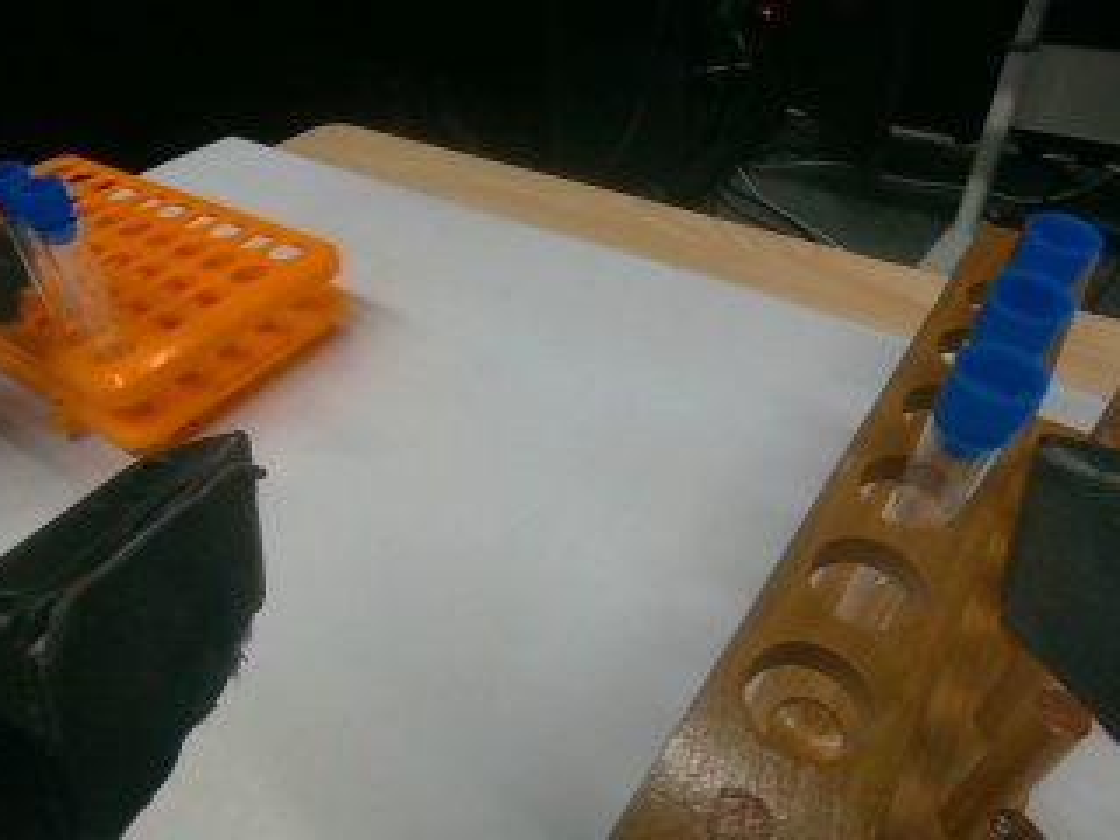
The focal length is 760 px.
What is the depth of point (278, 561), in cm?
27.6
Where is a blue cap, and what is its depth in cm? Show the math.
Pixel: (992, 390)
Edges: (962, 457), (1012, 349)
Apparent size = sqrt((1012 - 962)^2 + (457 - 349)^2) = 119 px
Actual size: about 2.2 cm
Distance = focal length * actual size / apparent size = 760 * 2.2 / 119 = 14.1 cm
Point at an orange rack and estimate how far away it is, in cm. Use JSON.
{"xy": [225, 299], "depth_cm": 32.4}
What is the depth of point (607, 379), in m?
0.341
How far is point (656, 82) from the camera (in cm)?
151.5
